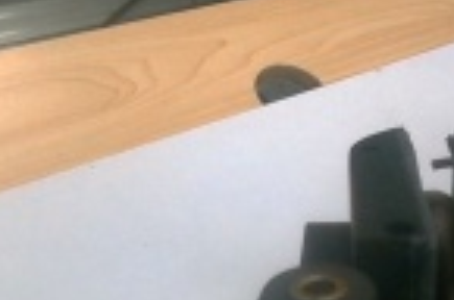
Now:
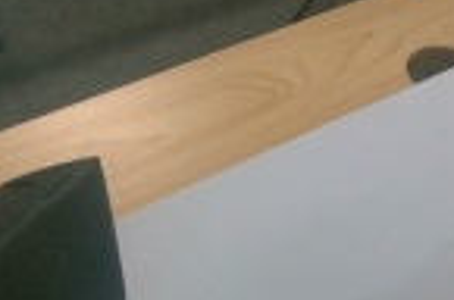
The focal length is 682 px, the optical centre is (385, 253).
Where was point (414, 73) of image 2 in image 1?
[263, 91]
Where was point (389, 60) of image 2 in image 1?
[239, 74]
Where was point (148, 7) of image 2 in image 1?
out of view
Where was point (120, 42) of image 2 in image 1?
out of view
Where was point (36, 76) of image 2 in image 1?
out of view
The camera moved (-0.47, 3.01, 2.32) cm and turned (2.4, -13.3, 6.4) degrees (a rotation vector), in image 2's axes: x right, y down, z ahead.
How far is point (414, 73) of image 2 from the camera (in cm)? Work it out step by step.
In image 1: (263, 91)
Lens distortion: small
With the camera's turn undone = (263, 91) rotated by (-2.4, 13.3, -6.4) degrees = (407, 129)
Parallax in y = 129 − 73 = 56 px
Pixels from centre = 129 − 253 = -124 px
Depth = (focal length × move down − pixels from centre × move ahead) ÷ parallax = (682 × 3.01 − (-124) × 2.32) ÷ 56 = (2052.82 − (-287.68)) ÷ 56 = 2340.5 ÷ 56 = 41.8 cm
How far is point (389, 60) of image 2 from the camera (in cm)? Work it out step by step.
In image 1: (239, 74)
Lens distortion: small
With the camera's turn undone = (239, 74) rotated by (-2.4, 13.3, -6.4) degrees = (383, 116)
Parallax in y = 116 − 60 = 56 px
Pixels from centre = 116 − 253 = -137 px
Depth = (focal length × move down − pixels from centre × move ahead) ÷ parallax = (682 × 3.01 − (-137) × 2.32) ÷ 56 = (2052.82 − (-317.84)) ÷ 56 = 2370.66 ÷ 56 = 42.3 cm
